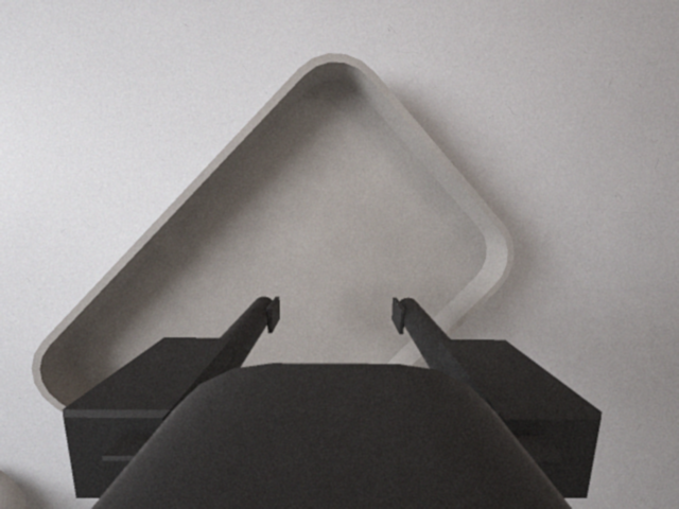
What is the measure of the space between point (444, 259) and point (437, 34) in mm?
149

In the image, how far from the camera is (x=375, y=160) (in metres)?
0.178

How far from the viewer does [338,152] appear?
17.5 centimetres

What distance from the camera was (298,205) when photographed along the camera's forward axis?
6.99 inches

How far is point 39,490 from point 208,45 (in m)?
0.335

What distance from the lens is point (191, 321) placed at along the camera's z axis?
183 mm

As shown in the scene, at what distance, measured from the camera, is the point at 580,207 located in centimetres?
20.1

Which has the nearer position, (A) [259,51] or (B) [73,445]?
(B) [73,445]

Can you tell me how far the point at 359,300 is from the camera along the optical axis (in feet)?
0.630

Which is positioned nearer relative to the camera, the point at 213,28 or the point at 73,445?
the point at 73,445

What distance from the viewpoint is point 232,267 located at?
0.180 m

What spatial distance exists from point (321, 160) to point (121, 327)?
17.6 cm

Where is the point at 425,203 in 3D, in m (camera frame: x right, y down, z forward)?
(0.061, -0.036, 0.186)

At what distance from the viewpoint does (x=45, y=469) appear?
19.2 cm

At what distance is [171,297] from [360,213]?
141 mm

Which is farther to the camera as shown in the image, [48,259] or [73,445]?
[48,259]

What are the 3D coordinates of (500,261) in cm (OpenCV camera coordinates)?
(11.0, 0.5, 18.1)
